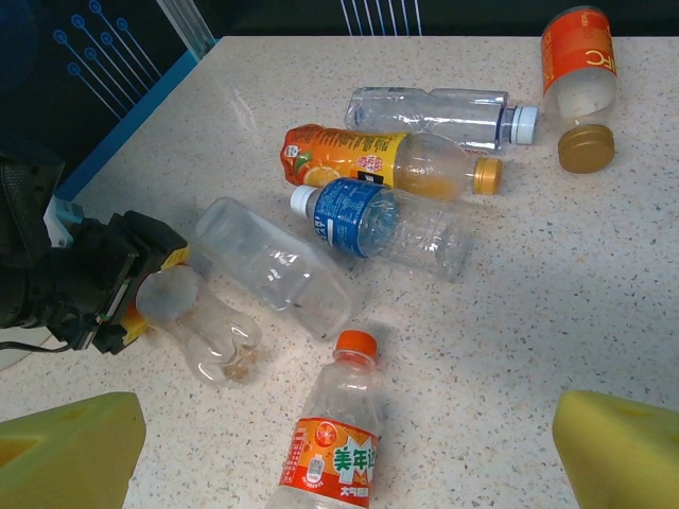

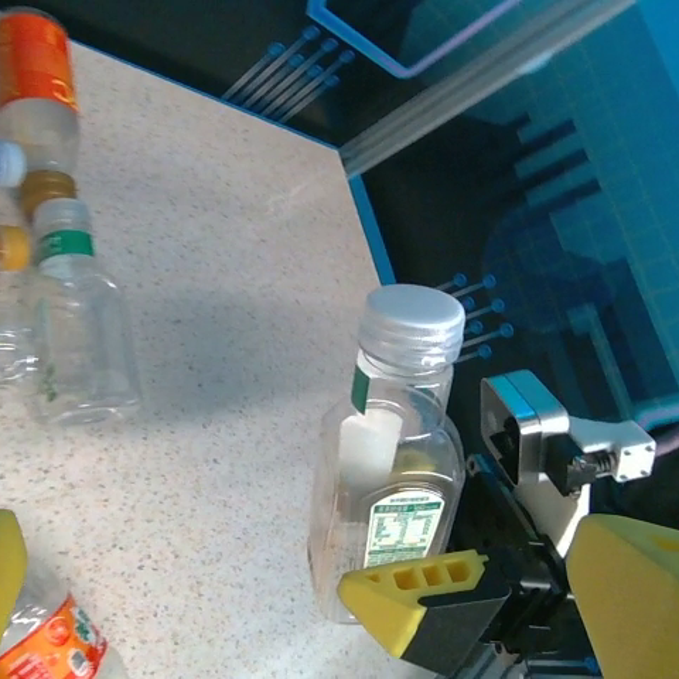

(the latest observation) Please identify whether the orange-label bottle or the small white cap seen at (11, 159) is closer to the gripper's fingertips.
small white cap
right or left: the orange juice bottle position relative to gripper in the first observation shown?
right
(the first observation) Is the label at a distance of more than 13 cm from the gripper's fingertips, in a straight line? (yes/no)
Yes.
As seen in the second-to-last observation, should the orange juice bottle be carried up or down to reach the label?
down
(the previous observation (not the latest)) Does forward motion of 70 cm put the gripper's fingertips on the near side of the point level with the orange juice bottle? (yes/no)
No.
